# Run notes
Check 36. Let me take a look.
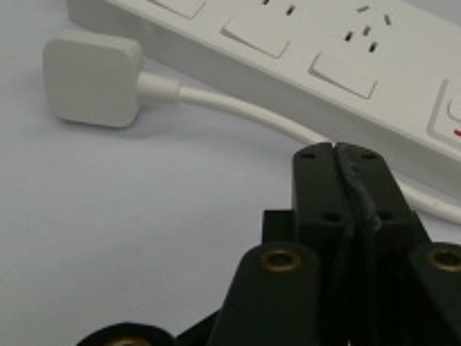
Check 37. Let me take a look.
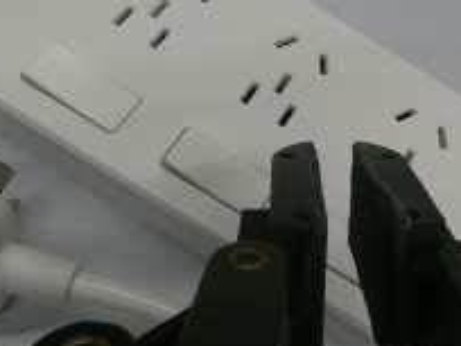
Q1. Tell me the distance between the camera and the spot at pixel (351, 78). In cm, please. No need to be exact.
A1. Close to 15 cm.

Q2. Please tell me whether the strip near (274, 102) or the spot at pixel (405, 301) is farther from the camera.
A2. That's the strip near (274, 102).

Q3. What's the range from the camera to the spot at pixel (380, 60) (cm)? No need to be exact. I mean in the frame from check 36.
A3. Somewhere near 22 cm.

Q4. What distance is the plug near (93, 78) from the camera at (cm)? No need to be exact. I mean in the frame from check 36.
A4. 21 cm, roughly.

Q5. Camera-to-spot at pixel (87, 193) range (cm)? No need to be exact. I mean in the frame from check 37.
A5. Roughly 15 cm.

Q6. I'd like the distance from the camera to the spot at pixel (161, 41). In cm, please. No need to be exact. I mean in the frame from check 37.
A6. The spot at pixel (161, 41) sits about 15 cm away.

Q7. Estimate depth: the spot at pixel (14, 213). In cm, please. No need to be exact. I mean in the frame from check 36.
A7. It's 20 cm away.

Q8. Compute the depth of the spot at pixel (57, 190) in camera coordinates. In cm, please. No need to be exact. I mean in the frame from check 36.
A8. About 21 cm.

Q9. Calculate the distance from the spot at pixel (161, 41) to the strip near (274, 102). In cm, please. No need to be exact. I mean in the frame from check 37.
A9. Looks like 4 cm.

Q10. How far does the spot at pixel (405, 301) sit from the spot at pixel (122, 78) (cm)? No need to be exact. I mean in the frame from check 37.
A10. Just about 10 cm.

